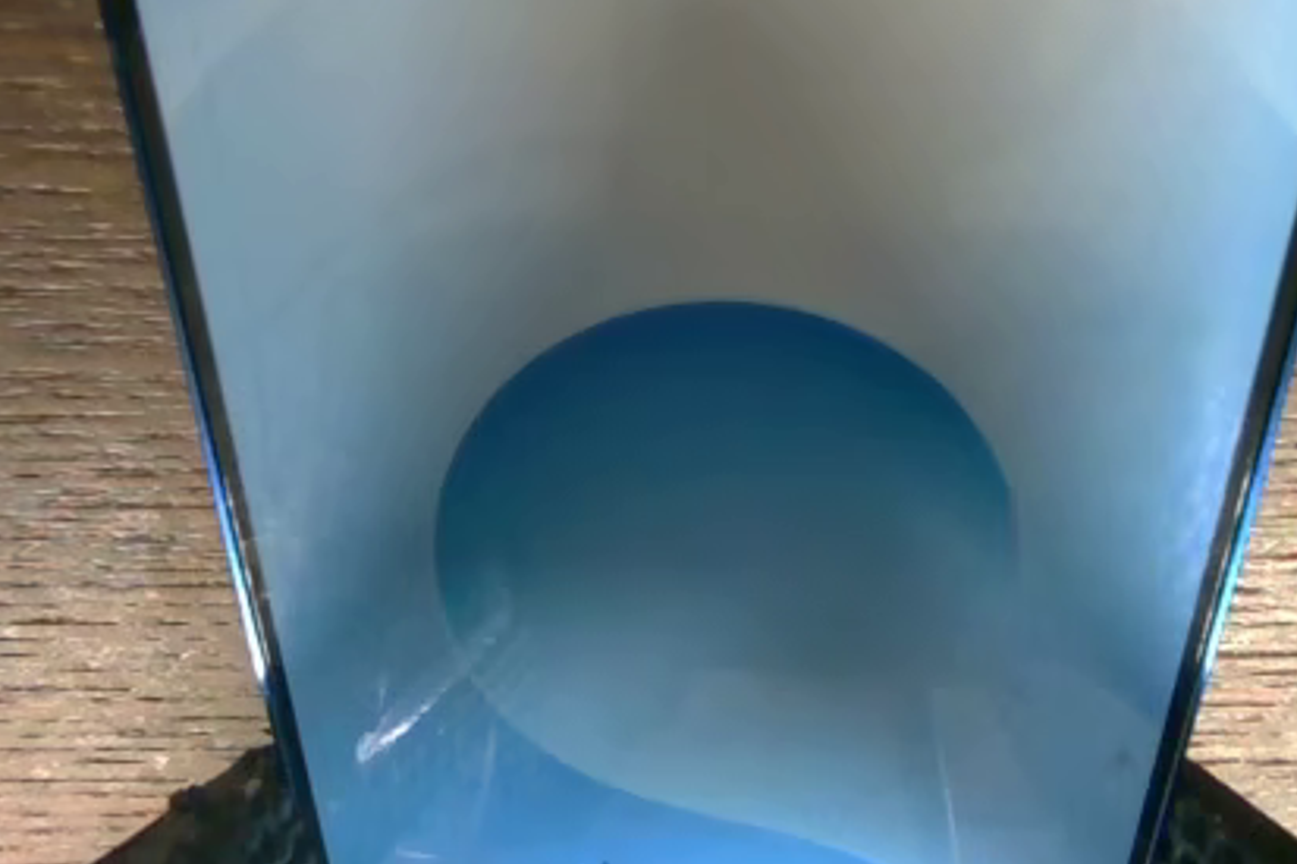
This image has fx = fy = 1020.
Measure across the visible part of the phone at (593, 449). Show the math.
Actual size ≈ 7.0 cm
Edges: (208, 449), (1267, 449)
Apparent size = 1267 - 208 = 1059 px
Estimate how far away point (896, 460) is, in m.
0.07
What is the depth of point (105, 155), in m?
0.07
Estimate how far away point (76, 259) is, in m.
0.08
